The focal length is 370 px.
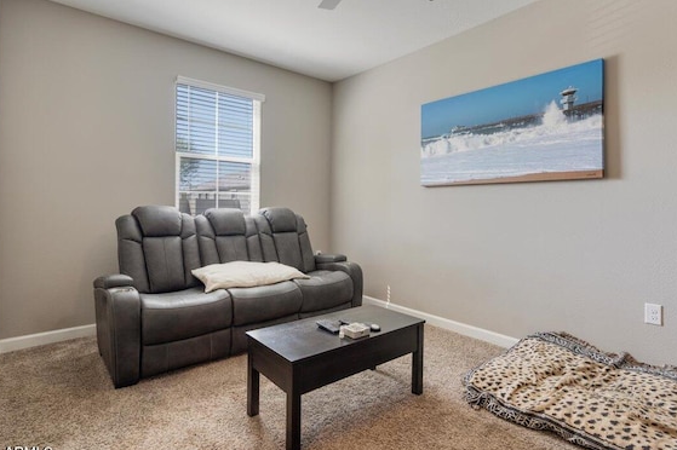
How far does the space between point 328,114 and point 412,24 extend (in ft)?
5.91

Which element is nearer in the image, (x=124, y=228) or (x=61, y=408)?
(x=61, y=408)

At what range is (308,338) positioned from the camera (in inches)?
78.1

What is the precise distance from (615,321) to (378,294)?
2228mm

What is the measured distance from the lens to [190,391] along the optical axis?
2296mm

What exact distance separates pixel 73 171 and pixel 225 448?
2.61m

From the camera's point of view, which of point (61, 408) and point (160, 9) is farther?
point (160, 9)

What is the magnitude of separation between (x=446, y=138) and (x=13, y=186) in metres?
3.50

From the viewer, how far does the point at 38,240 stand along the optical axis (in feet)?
9.93

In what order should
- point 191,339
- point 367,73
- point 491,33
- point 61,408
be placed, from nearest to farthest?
point 61,408
point 191,339
point 491,33
point 367,73

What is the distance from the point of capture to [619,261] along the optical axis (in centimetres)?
241

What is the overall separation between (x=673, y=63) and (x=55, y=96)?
4.38 metres

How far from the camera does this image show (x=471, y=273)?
325 cm

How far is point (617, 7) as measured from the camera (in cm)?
238

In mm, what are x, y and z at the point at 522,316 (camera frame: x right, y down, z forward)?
(1458, 721, 2918)

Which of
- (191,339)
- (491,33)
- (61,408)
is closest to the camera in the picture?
(61,408)

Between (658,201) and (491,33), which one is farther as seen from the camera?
(491,33)

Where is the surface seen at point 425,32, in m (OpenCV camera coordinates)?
(0.78, -1.73, 3.28)

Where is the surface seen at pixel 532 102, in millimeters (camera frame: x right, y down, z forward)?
(1473, -934, 2767)

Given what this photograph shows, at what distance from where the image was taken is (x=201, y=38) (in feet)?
11.7

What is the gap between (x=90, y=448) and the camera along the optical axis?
1768 millimetres

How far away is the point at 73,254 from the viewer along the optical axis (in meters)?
3.17

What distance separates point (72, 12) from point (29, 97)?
2.57 feet
